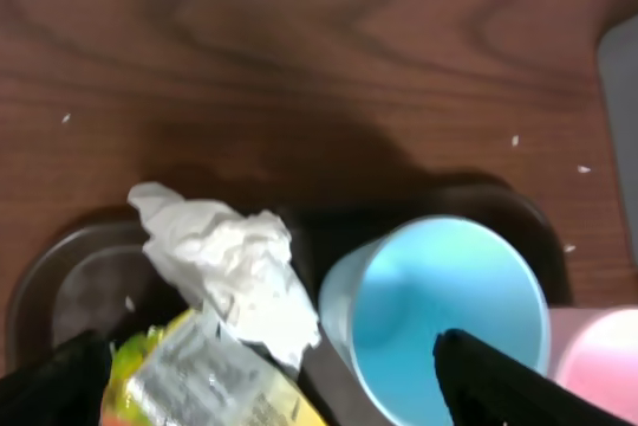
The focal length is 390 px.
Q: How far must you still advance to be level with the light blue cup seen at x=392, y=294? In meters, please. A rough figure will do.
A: 0.10 m.
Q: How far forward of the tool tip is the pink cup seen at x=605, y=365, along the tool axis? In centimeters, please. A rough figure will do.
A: 4 cm.
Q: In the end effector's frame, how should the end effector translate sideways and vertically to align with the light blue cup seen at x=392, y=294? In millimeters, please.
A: Right by 65 mm, down by 60 mm.
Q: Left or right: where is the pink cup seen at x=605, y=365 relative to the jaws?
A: Right.
